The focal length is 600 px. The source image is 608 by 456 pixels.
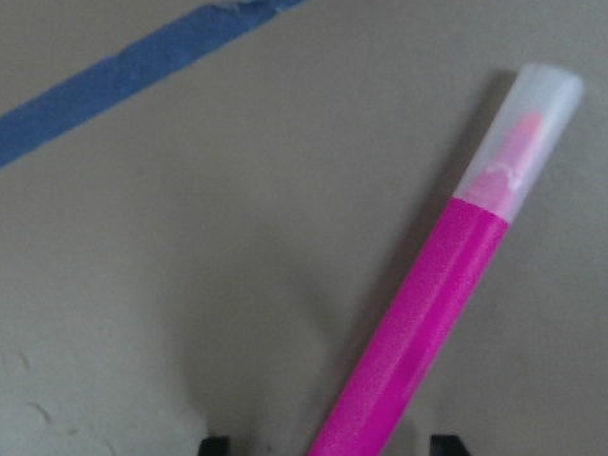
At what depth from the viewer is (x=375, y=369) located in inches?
5.77

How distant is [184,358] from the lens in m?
0.148

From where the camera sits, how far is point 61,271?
0.142m

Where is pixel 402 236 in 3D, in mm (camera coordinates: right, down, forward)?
(25, 2, 151)

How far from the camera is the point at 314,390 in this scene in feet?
0.504

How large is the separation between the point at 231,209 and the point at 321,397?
5.4cm

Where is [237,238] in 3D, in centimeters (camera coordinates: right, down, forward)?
(-1.6, 0.3, 14.6)

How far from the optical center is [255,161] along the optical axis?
0.474 feet

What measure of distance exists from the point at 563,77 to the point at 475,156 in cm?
2.7

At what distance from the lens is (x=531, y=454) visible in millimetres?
163

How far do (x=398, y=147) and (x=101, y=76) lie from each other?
0.237ft

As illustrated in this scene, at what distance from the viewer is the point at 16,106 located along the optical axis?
13.7 cm

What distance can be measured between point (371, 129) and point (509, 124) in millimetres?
33

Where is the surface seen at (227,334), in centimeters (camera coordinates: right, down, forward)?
(-1.9, 2.7, 14.9)

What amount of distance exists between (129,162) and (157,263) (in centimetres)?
2.5

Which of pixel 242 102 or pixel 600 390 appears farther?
pixel 600 390

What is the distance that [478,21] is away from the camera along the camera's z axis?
0.147 meters

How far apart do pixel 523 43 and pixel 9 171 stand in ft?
0.414

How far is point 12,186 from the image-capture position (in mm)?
139
